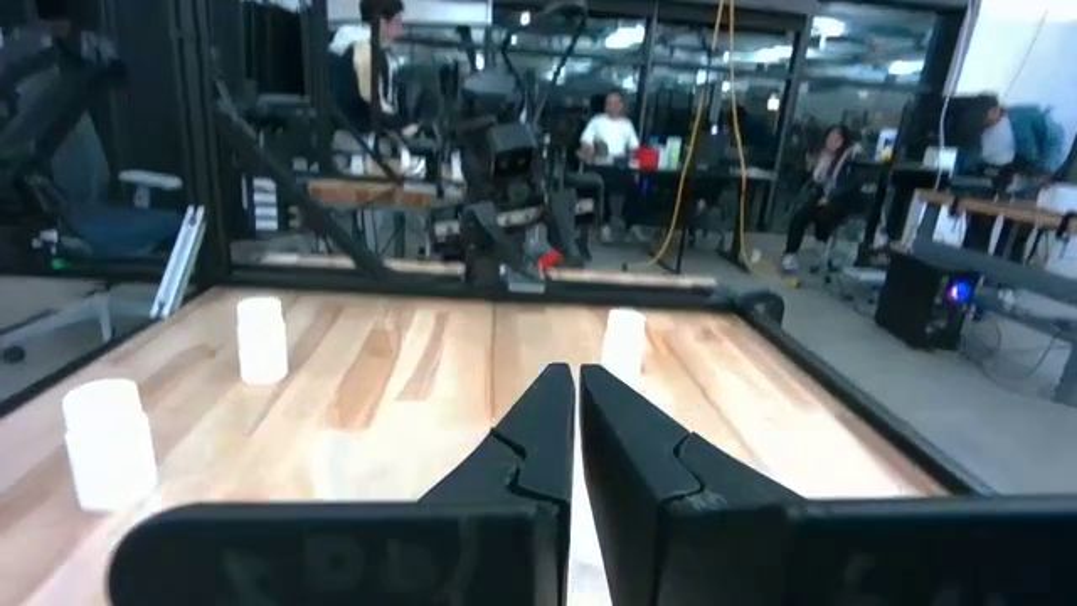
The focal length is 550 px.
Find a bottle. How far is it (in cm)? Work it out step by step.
Location: (106, 421)
Opposite edges: (99, 382), (120, 509)
Size in pixels = √((120 - 99)² + (509 - 382)²) = 129 px
Physical size ≈ 8.1 cm
Depth = focal length · physical size / size in pixels = 550 · 8.1 / 129 = 34.5 cm
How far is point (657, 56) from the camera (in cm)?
405.4
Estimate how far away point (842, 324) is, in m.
3.591
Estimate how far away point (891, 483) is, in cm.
42.7
